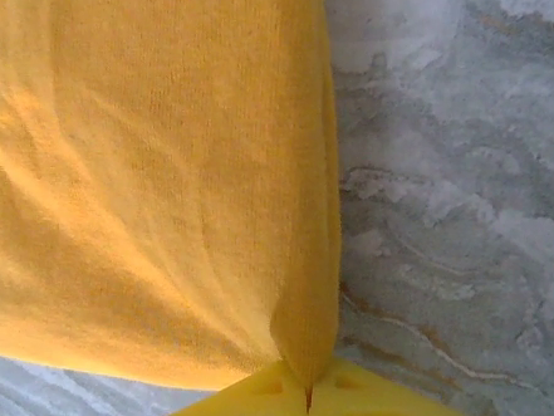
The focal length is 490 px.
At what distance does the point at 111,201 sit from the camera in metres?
0.11

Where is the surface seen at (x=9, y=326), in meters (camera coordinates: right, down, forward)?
(-0.068, 0.030, 0.128)

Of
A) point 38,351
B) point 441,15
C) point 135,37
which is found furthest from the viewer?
point 38,351

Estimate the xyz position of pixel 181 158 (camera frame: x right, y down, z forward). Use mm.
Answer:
(-18, -10, 96)

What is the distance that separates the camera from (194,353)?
10.6 centimetres

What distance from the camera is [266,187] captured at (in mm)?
89

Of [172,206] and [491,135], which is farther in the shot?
[172,206]

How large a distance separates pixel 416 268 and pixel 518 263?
1.7cm

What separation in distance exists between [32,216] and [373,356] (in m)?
0.09

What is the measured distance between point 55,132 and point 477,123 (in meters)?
0.09

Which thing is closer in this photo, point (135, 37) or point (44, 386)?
point (135, 37)

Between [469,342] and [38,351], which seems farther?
[38,351]

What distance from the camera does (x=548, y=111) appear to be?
71 mm

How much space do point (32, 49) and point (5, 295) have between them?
61 millimetres

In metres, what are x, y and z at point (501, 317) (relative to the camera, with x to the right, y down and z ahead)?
(0.038, 0.018, 0.081)

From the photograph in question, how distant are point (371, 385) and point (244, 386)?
0.02 m

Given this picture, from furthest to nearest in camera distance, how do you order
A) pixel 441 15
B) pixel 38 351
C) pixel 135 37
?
pixel 38 351 > pixel 135 37 > pixel 441 15

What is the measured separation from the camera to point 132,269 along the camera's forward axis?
0.11 metres

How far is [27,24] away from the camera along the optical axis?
10.6 centimetres

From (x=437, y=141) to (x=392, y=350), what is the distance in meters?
0.04

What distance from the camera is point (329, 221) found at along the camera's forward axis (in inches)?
3.39

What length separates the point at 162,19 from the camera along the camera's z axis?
3.66 inches

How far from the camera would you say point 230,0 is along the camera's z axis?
86 millimetres
